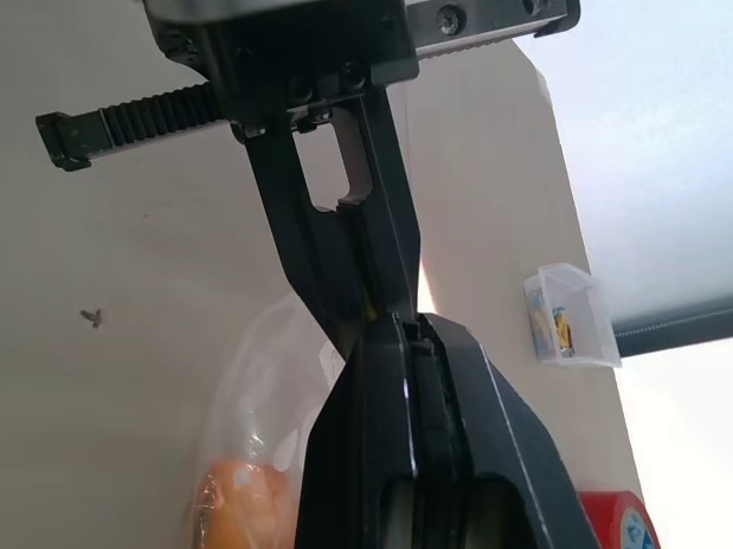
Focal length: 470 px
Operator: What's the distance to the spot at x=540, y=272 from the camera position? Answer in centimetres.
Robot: 48.6 centimetres.
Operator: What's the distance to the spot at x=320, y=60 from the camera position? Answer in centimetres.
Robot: 9.7 centimetres.
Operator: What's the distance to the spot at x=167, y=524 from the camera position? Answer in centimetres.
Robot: 17.9 centimetres.
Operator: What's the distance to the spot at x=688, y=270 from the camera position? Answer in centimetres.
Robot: 85.4 centimetres.
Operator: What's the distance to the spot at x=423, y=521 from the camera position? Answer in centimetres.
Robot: 6.0 centimetres.
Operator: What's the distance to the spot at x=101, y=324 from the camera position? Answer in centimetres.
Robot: 18.3 centimetres.
